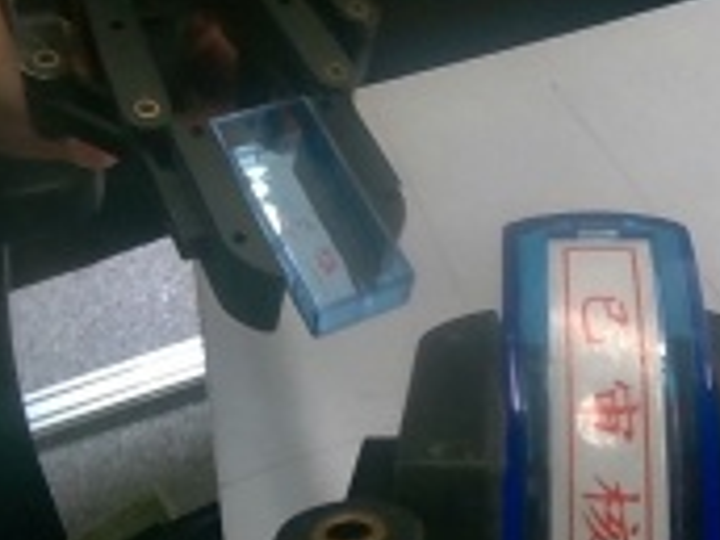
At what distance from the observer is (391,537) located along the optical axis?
0.227ft

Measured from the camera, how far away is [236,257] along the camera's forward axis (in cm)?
17.8

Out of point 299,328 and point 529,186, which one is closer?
point 299,328

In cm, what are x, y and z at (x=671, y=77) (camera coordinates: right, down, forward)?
(16.1, -10.0, 46.0)

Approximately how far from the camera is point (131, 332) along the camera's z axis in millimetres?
1501

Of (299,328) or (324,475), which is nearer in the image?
(324,475)

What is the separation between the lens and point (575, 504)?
3.16 inches

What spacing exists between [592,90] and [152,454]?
38.57 inches

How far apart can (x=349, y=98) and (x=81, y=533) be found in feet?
3.730

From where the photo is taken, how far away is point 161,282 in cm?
158.4

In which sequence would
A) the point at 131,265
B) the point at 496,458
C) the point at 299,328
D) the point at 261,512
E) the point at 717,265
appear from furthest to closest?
the point at 131,265
the point at 299,328
the point at 717,265
the point at 261,512
the point at 496,458

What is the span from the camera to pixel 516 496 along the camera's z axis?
3.23 inches

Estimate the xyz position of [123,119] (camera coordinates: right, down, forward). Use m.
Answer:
(-0.046, -0.030, 0.194)

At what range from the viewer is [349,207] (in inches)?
7.55

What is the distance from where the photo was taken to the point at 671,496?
7.9cm

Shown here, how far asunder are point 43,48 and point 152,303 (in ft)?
4.498

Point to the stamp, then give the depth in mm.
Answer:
(609, 466), 81 mm

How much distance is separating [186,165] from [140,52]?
31mm
